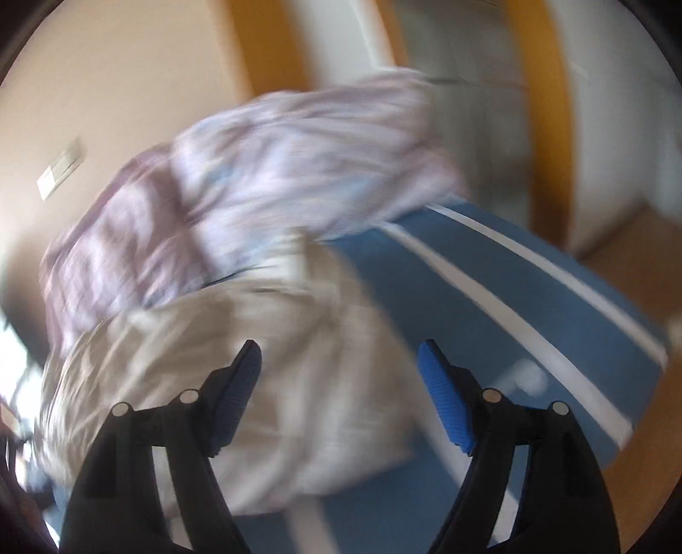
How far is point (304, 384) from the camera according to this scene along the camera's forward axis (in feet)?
0.691

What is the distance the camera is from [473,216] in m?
0.470

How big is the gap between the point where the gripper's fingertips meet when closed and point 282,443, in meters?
0.105

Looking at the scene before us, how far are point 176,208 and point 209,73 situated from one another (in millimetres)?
327

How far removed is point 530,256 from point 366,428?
35.9 centimetres

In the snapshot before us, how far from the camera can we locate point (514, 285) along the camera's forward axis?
0.970 feet

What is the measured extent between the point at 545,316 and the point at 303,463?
0.983 ft

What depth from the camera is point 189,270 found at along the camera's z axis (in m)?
0.452

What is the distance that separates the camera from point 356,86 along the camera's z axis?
0.429 metres

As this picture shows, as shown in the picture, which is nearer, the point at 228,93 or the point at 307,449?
the point at 307,449

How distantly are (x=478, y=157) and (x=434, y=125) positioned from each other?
0.668m

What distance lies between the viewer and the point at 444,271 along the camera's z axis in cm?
35.3

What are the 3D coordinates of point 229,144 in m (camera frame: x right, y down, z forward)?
(-0.207, -0.251, 0.414)

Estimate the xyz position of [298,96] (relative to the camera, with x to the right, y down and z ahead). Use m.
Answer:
(-0.078, -0.338, 0.400)

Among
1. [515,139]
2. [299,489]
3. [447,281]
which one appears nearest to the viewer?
[299,489]

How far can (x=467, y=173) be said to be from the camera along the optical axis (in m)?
1.003

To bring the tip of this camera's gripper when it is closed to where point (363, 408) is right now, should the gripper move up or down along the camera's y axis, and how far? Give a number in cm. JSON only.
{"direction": "down", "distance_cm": 6.2}

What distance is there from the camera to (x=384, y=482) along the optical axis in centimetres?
15.8

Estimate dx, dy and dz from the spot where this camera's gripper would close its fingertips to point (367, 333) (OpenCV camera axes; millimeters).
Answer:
(26, 18, 121)

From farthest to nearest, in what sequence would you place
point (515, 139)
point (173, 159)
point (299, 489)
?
point (515, 139), point (173, 159), point (299, 489)

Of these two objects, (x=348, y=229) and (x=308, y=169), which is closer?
(x=308, y=169)

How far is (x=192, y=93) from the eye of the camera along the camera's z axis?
418mm

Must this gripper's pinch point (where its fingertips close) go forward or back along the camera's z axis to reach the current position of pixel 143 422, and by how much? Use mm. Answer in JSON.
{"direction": "back", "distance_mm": 74}

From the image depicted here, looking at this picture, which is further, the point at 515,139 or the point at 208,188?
the point at 515,139

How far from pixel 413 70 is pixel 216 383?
0.698 m

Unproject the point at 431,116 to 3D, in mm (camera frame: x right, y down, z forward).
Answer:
(203, -360, 475)

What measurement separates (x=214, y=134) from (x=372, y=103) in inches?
12.56
